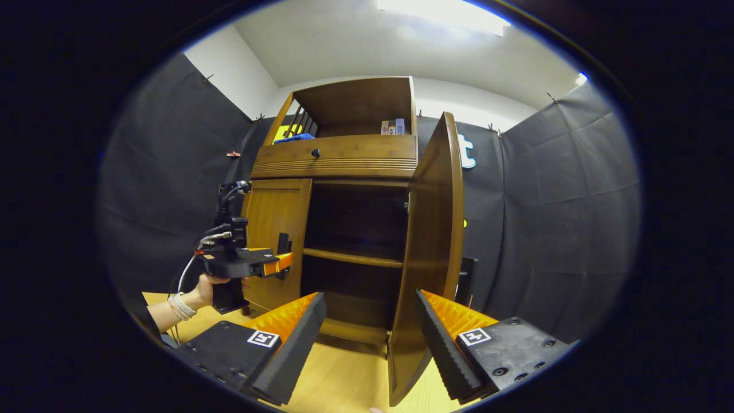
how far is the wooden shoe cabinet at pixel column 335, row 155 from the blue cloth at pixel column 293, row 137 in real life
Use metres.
0.256 metres
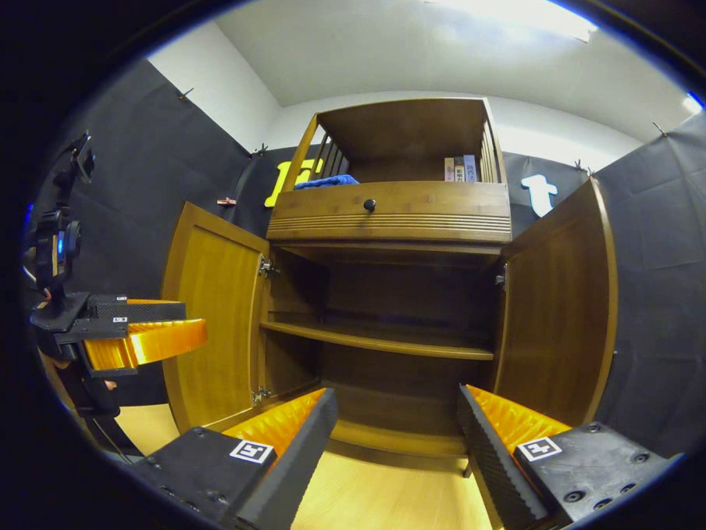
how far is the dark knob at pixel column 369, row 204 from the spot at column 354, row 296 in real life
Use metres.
0.403 metres
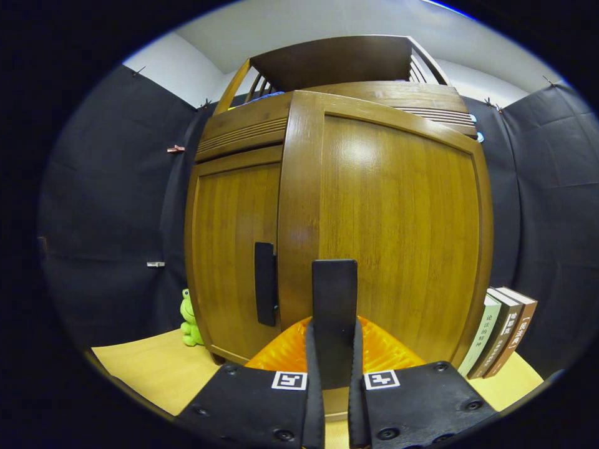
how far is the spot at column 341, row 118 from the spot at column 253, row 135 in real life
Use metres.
0.230 metres
